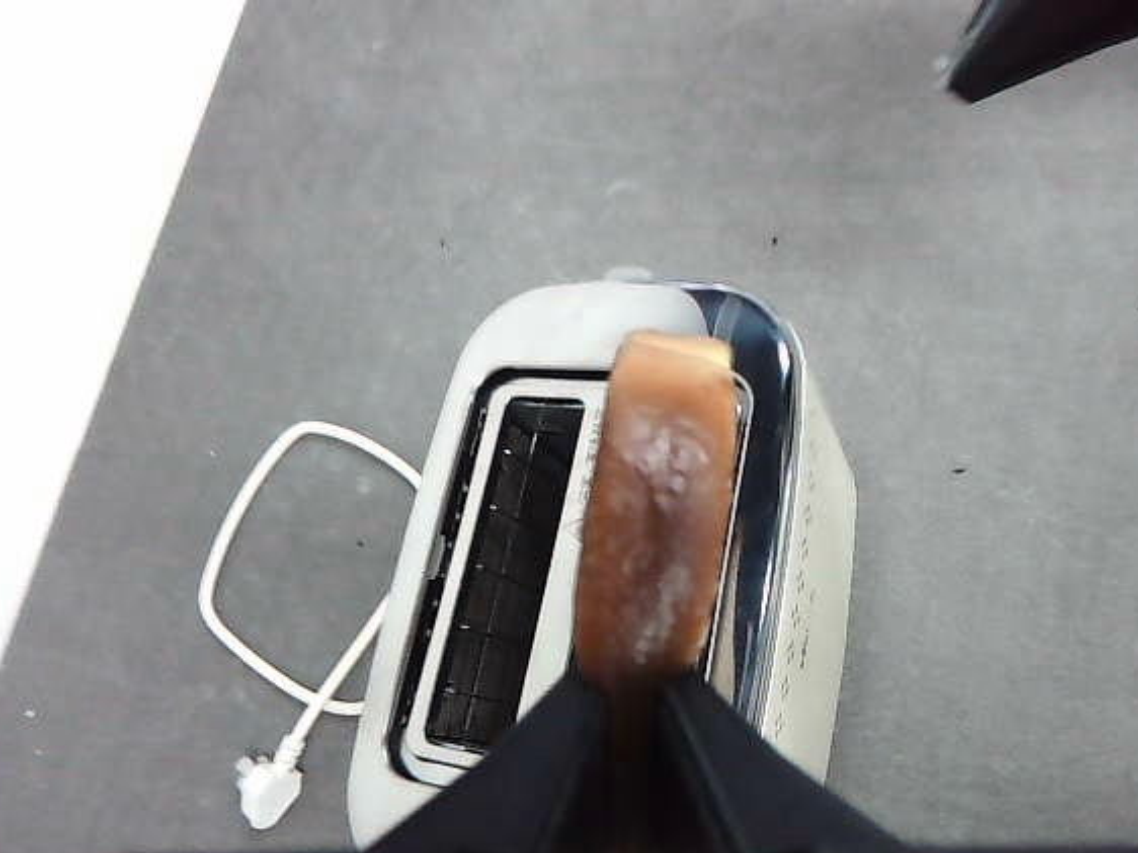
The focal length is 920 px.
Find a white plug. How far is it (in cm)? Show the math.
Location: (266, 781)
Edges: (237, 782), (300, 782)
Size in pixels = 300 − 237 = 63 px
True size ≈ 3.8 cm
Depth = focal length × true size ÷ size in pixels = 920 × 3.8 ÷ 63 = 55.5 cm
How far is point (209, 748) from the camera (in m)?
0.604
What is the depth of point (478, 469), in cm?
37.9
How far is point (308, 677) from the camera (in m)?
0.593
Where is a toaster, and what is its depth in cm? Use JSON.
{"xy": [474, 643], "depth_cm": 37.5}
